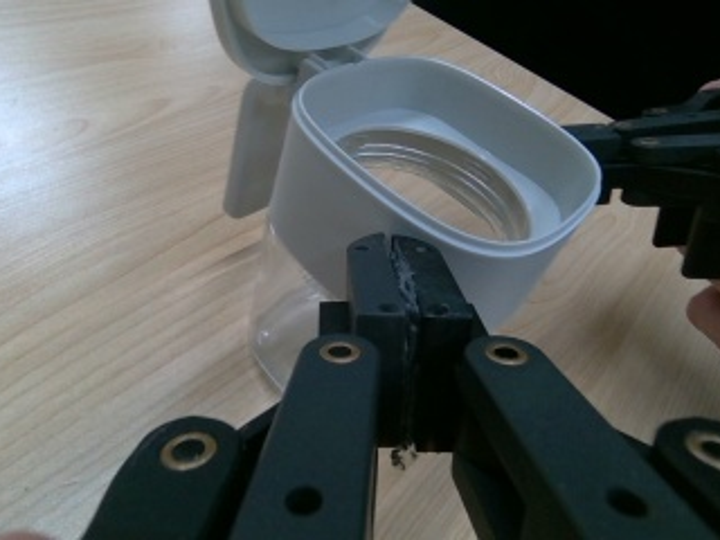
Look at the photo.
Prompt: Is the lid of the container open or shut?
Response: Open

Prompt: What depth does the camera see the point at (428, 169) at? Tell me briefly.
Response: Around 16.9 cm.

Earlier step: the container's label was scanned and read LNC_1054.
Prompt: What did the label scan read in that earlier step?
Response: The label scan read LNC_1054.

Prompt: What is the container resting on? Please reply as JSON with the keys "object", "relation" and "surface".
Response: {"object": "container", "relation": "on", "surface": "light wooden tabletop"}

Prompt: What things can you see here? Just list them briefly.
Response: Container with a lid, black grippers, wooden surface, bits of fingers

